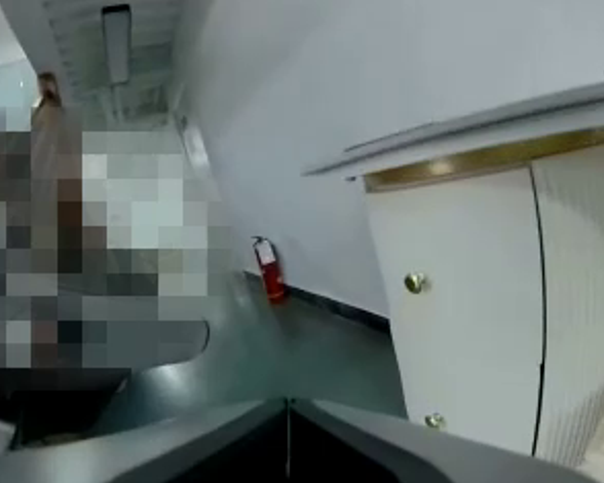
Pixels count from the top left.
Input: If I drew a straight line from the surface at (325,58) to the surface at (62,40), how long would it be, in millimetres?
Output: 2569mm.
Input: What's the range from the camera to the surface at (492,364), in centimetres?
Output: 31.5cm.
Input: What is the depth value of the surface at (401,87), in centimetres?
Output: 86.3cm.
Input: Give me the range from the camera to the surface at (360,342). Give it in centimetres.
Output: 135.1cm.
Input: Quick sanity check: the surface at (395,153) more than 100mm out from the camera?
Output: Yes.
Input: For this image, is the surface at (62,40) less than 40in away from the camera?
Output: No.
